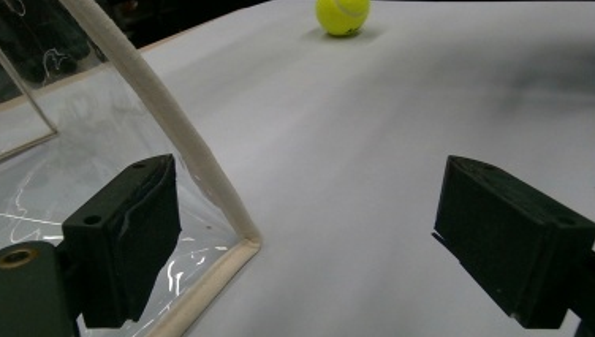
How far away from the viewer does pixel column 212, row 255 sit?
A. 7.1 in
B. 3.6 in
A. 7.1 in
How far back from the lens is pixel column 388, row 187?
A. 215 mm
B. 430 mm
A. 215 mm
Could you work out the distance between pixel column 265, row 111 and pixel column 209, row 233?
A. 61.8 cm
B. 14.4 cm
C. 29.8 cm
B. 14.4 cm
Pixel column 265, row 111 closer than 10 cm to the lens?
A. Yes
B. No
B. No
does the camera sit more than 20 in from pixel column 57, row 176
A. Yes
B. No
B. No
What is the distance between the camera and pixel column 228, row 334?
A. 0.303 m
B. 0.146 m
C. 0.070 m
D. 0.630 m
B. 0.146 m
